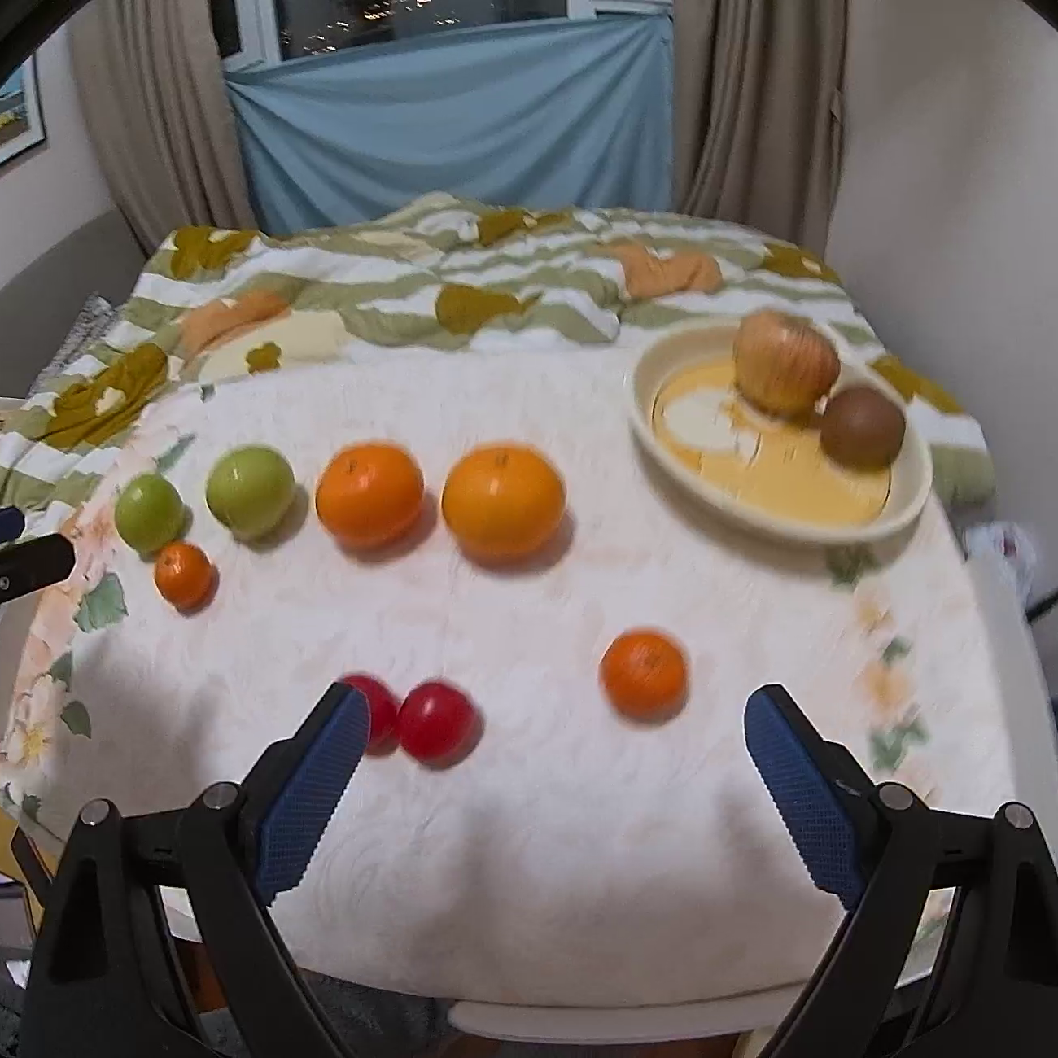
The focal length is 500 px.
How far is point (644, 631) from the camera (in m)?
0.20
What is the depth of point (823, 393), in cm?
26.9
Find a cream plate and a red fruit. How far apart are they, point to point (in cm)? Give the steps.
Cream plate: pixel (685, 347), depth ≈ 31.7 cm
Red fruit: pixel (437, 718), depth ≈ 18.0 cm
Gap in the image plane ≈ 24.7 cm
Depth gap = 31.7 − 18.0 = 13.7 cm
Distance = √(gap in the image plane² + depth gap²) = √(24.7² + 13.7²) = 28.2 cm
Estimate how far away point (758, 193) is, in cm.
104.6
